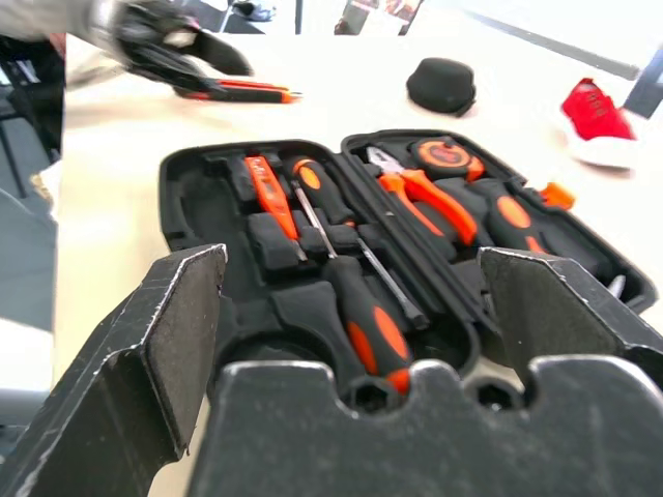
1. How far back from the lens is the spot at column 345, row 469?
Looks like 4.2 cm.
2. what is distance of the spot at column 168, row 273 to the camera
The depth is 7.3 cm.
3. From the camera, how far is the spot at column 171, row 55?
I'd say 38.9 cm.
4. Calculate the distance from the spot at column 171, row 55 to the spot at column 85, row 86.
Best guess: 13.7 cm.
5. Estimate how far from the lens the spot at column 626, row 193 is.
About 42.3 cm.
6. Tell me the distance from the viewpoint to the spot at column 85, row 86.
Close to 45.1 cm.
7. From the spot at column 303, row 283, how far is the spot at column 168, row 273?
About 17.6 cm, straight-line.
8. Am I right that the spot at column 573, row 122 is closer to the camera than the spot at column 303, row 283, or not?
No.
